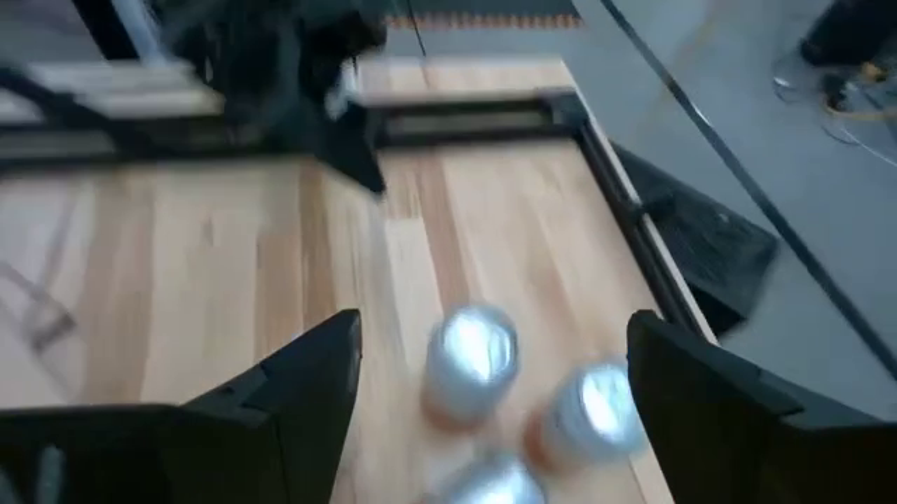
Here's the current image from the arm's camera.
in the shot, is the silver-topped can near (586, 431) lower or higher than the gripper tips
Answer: Lower.
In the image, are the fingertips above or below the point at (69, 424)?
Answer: Above.
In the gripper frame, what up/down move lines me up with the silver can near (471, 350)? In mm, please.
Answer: 104 millimetres down.
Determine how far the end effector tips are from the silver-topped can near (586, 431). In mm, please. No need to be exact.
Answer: 209 millimetres.
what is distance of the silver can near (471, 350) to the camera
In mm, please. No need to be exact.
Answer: 290 millimetres.
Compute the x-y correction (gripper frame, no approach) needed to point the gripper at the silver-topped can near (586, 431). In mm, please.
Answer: 73 millimetres right, 148 millimetres down.
